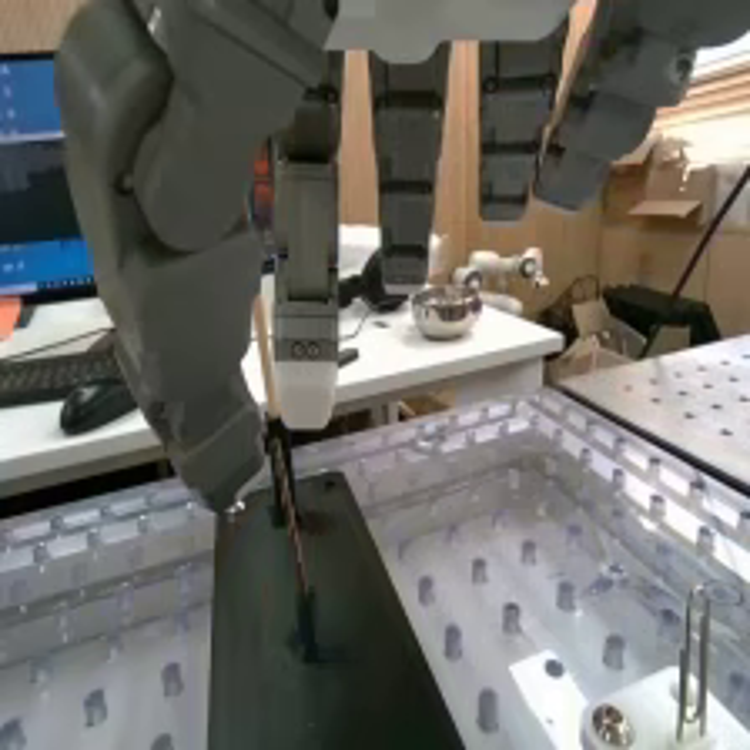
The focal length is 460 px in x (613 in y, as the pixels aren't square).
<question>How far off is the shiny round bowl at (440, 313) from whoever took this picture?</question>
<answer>72.2 centimetres</answer>
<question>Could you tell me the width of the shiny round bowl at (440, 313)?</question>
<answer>10.8 centimetres</answer>
